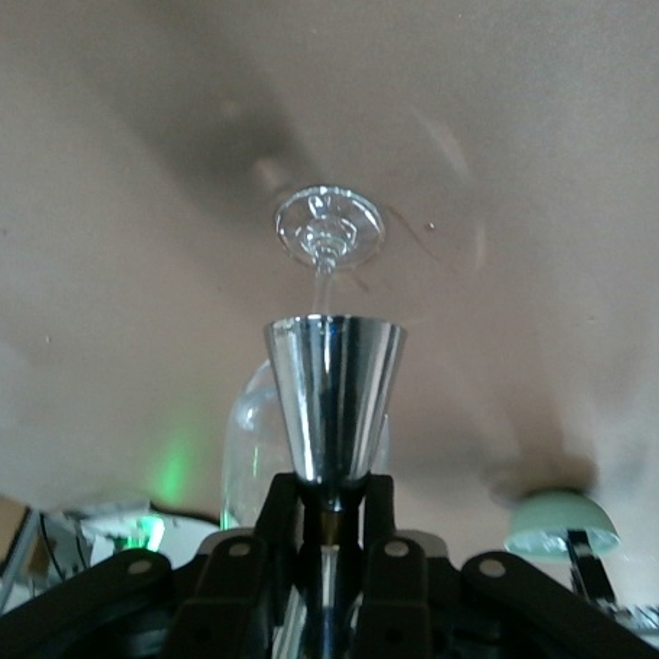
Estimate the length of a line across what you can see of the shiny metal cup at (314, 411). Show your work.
True size ≈ 4.4 cm
Opposite edges: (298, 477), (339, 316)
Size in the image = √((339 - 298)² + (477 - 316)²) = 166 px
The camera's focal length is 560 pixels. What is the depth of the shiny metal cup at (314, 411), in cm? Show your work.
Distance = focal length × true size / size in the image = 560 × 4.4 / 166 = 14.8 cm
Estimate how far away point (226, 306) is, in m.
0.42
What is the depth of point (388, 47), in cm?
26.1
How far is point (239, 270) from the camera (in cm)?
38.7
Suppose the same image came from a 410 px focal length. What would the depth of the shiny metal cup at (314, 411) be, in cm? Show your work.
Distance = focal length × true size / size in the image = 410 × 4.4 / 166 = 10.9 cm
